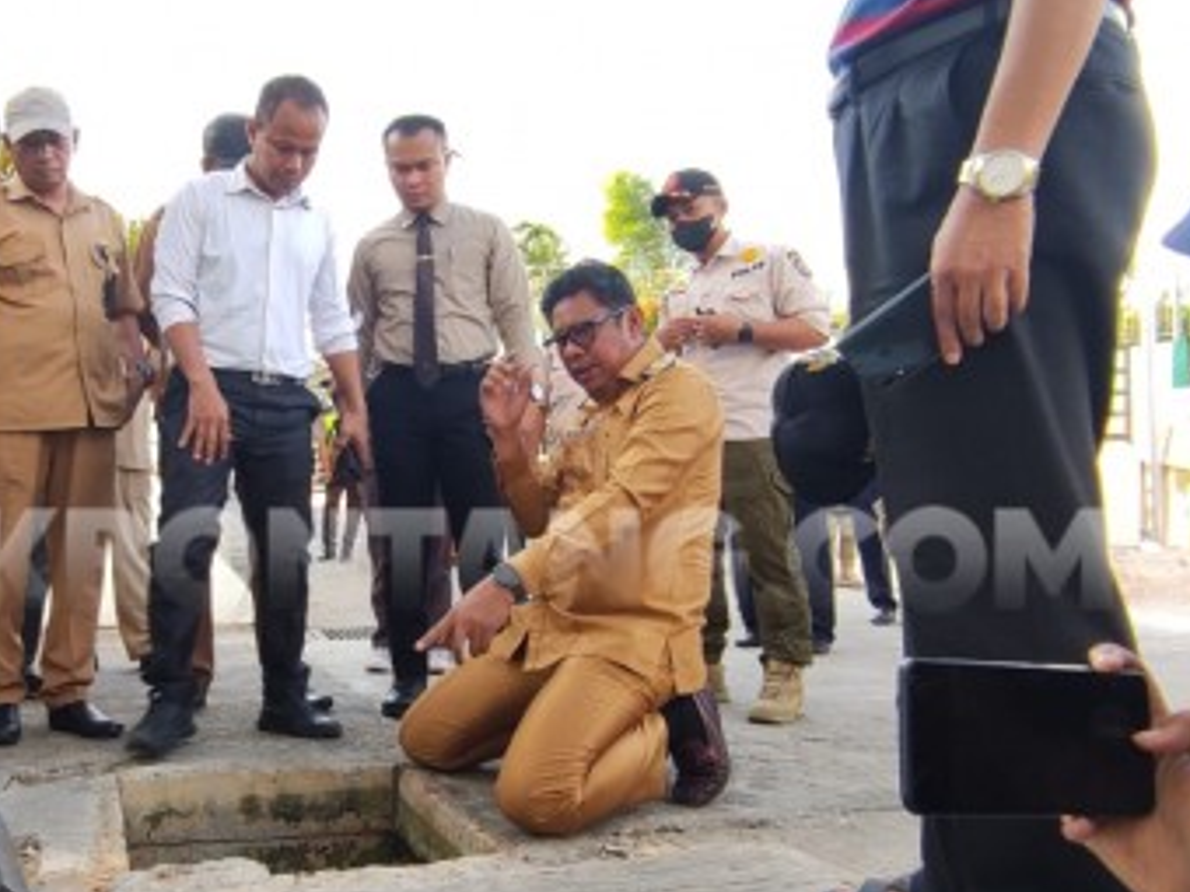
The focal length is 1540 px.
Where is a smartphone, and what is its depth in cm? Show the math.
Pixel: (1023, 739)
Opposite edges: (901, 729), (1156, 764)
Size in the image = √((1156 − 901)² + (764 − 729)²) = 257 px
Actual size ≈ 16.8 cm
Depth = focal length × actual size ÷ size in the image = 1540 × 16.8 ÷ 257 = 100.7 cm
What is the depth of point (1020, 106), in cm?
124.1
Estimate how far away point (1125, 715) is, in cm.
98.5
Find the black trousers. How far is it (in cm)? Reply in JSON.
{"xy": [1009, 470], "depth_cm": 131.6}
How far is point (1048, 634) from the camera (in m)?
1.295
